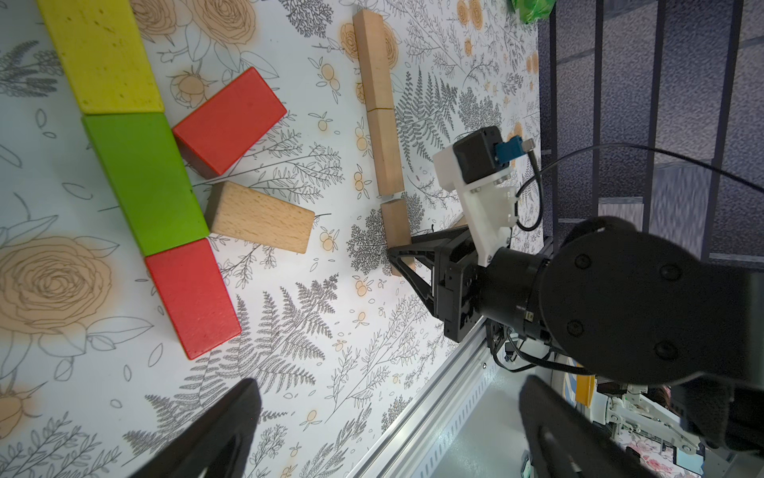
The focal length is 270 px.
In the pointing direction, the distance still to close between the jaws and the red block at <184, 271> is 56 mm.
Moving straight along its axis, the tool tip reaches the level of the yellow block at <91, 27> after 75 mm.
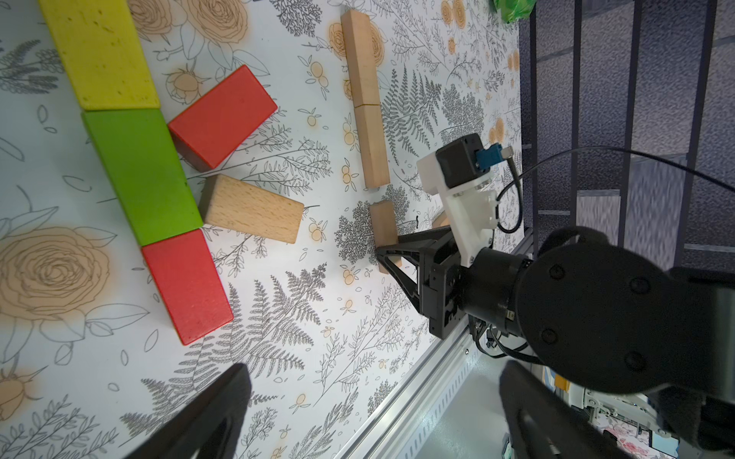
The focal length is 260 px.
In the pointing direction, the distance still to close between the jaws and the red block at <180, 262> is 56 mm.
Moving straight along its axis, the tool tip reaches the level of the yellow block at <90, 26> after 76 mm.
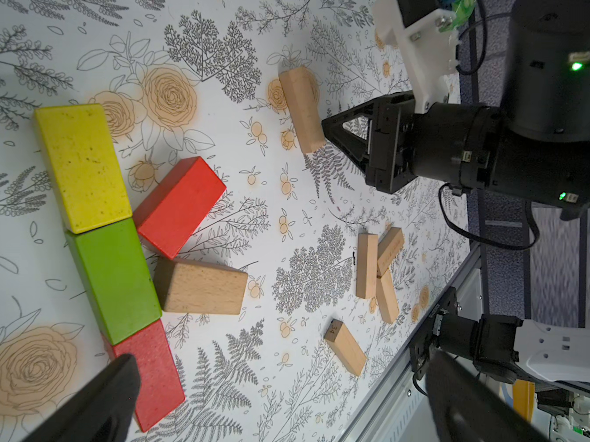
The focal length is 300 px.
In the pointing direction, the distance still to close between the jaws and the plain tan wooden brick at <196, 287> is 87 mm.
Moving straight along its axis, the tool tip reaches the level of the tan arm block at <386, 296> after 238 mm.
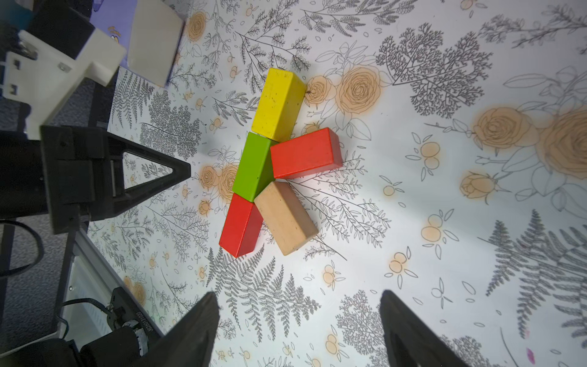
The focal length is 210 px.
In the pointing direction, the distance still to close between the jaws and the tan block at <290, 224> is 87 mm.
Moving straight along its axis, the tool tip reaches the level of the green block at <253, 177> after 122 mm.
